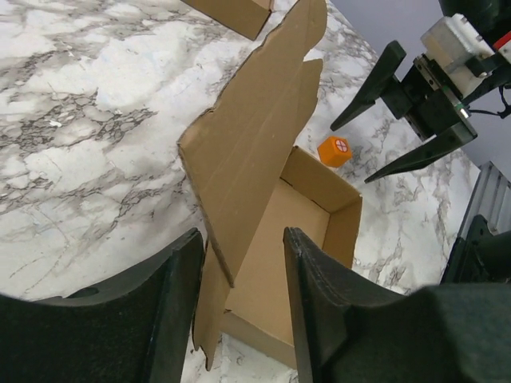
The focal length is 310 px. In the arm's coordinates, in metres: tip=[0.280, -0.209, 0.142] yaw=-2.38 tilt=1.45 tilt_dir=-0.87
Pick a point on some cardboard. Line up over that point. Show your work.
Cardboard: at (245, 16)
Going straight down, the gripper lands at: (172, 297)
Offset right in the picture ≈ 0.040 m
Offset up in the picture ≈ 0.381 m
Picture right, in the arm's axes = (cos(yaw), sin(yaw)) = (cos(-2.38), sin(-2.38)) = (-0.724, -0.690)
Picture up, in the arm's axes = (-sin(yaw), cos(yaw)) = (0.690, -0.724)
Move = offset right × picture right + offset up × picture up = 0.040 × (-0.724, -0.690) + 0.381 × (0.690, -0.724) = (0.234, -0.303) m
Target = tip + move = (0.280, -0.209) + (0.234, -0.303) = (0.514, -0.512) m
Length of the move = √(0.234² + (-0.303)²) = 0.383 m
Lined up before the move (within 0.02 m)? 0.383 ≥ 0.02, so no
